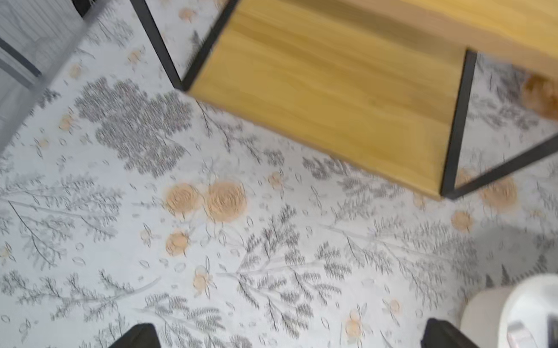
> Find the distance between the spot at pixel (x=252, y=329) and the camera. Give it in centimetres. Tell me briefly.
Depth: 24.5 centimetres.
> Please report the distance between the lens and the spot at pixel (x=440, y=243). Give it in centimetres. Tell me briefly.
Close to 27.3 centimetres.
> distance from camera to the spot at pixel (x=472, y=68), in centimetres? Tell me briefly.
32.8 centimetres or so.
